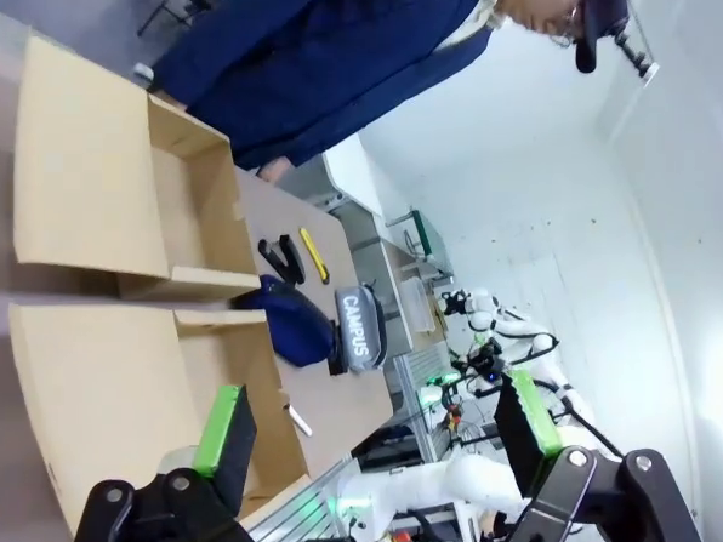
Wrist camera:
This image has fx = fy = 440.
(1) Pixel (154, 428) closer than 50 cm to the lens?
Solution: Yes
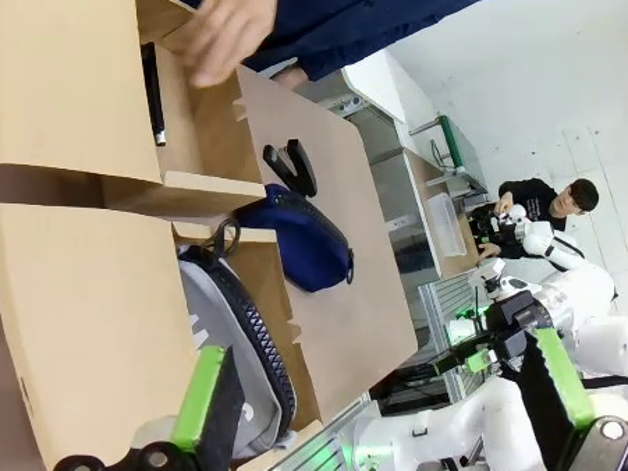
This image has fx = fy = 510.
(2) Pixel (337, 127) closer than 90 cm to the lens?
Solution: No
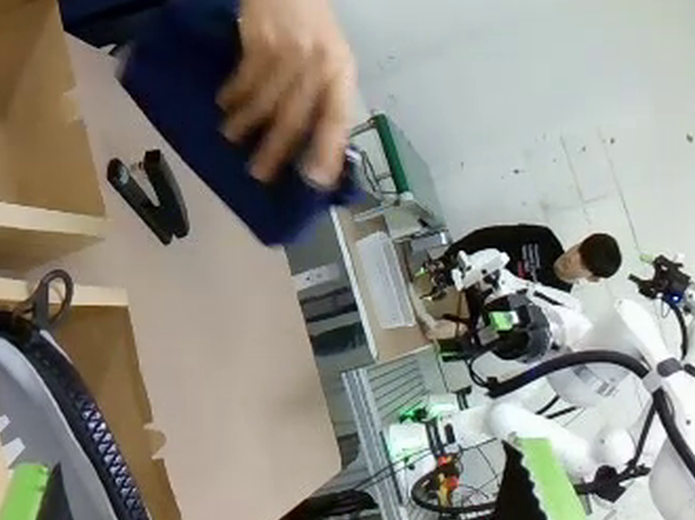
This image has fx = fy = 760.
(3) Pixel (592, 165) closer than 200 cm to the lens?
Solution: No
